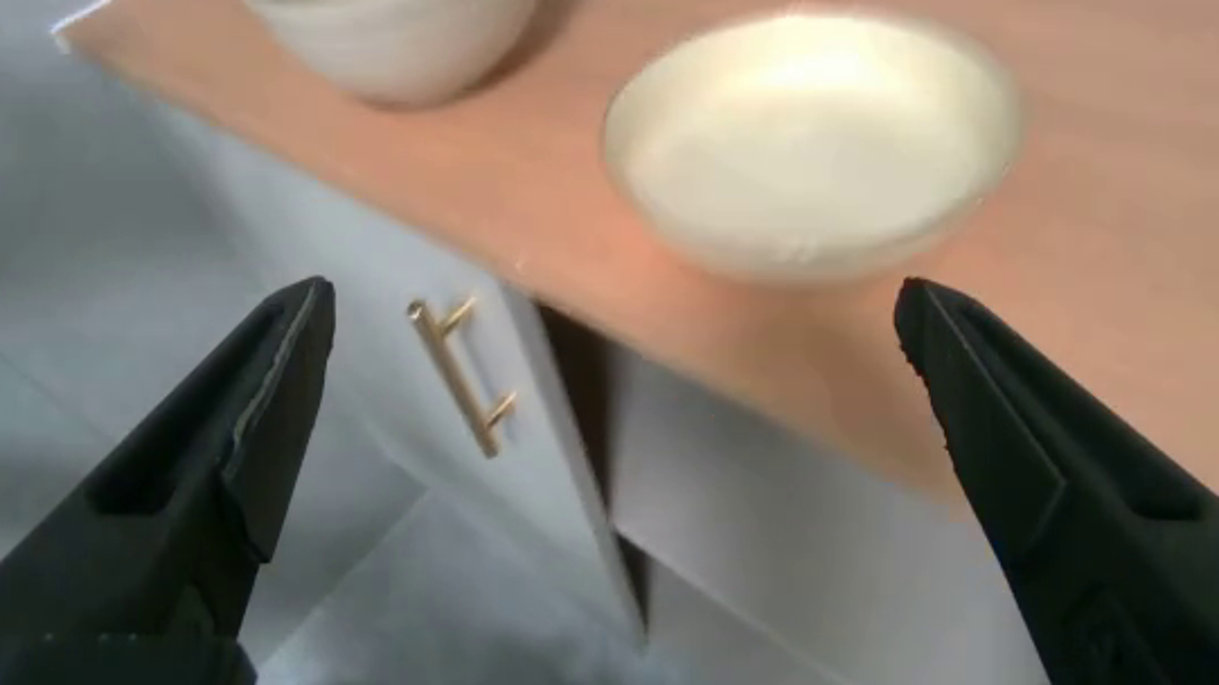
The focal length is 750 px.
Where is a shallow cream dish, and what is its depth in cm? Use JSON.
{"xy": [814, 138], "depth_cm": 30.6}
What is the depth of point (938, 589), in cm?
53.6
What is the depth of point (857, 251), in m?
0.236
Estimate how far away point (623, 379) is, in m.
0.689
